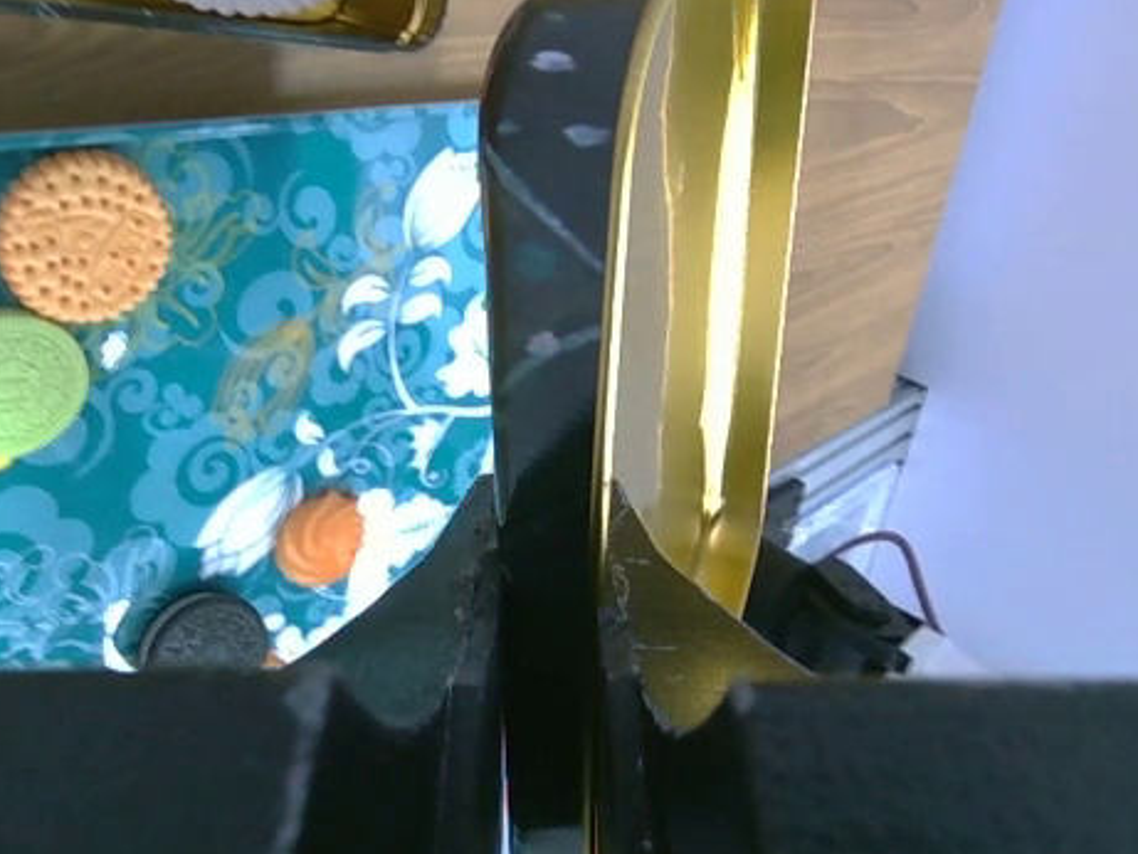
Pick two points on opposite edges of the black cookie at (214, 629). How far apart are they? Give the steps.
Physical span: about 4.2 cm
Edges: (146, 631), (264, 628)
Span in pixels = sqrt((264 - 146)^2 + (631 - 628)^2) = 118 px
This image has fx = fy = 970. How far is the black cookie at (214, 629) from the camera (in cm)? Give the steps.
Depth = focal length * physical span / span in pixels = 970 * 4.2 / 118 = 34.5 cm
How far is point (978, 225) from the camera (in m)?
0.791
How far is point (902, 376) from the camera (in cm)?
87.9
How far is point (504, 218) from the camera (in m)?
0.100
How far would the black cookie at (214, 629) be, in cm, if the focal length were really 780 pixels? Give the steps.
Depth = focal length * physical span / span in pixels = 780 * 4.2 / 118 = 27.8 cm
